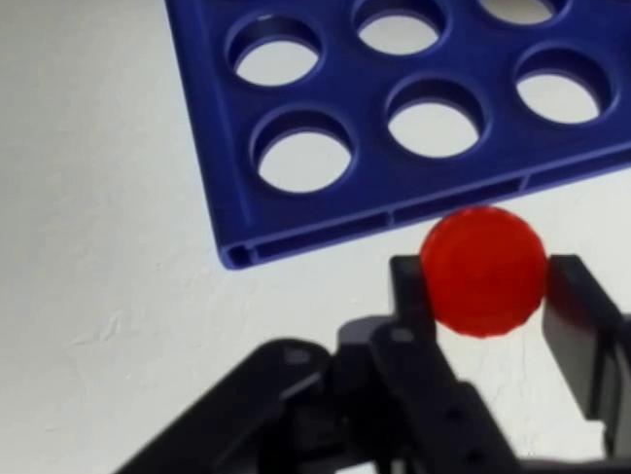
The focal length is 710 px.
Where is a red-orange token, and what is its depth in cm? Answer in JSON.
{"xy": [484, 255], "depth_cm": 15.9}
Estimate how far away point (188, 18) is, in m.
0.187
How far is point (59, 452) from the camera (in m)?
0.279
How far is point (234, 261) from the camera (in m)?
0.170
